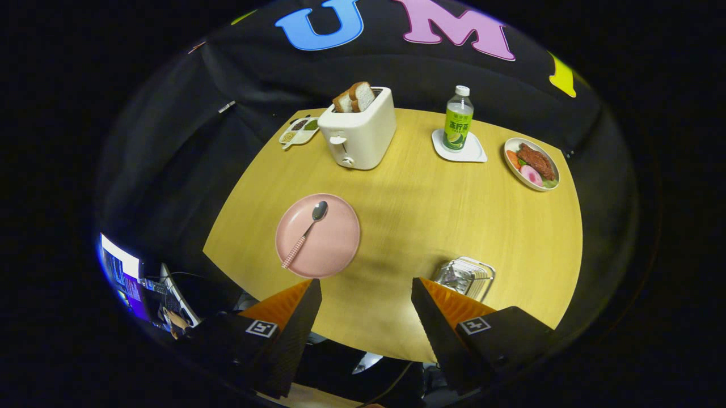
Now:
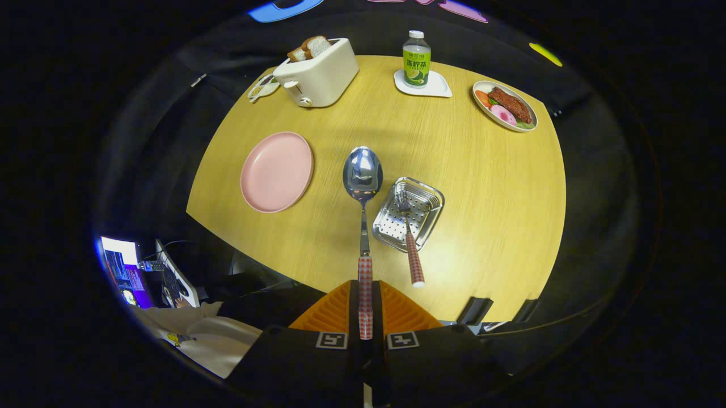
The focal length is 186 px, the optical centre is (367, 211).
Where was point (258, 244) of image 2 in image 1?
hidden
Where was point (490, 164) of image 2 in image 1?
[522, 229]
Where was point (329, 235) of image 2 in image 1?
[373, 305]
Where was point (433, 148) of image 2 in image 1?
[473, 219]
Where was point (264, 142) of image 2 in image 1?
[303, 201]
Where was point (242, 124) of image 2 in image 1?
[274, 173]
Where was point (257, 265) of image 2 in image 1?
hidden
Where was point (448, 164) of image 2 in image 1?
[488, 234]
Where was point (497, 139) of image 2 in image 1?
[526, 202]
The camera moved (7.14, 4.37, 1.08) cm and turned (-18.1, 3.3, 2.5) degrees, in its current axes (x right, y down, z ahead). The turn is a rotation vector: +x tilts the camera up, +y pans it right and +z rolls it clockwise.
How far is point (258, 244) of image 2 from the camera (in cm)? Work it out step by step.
Same point in image 1: hidden, so can't triangulate
Depth by eye ≈ 37.4 cm
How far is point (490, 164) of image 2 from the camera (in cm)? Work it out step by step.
Same point in image 1: (522, 229)
Lens distortion: too large to triangulate
Depth by eye ≈ 31.0 cm
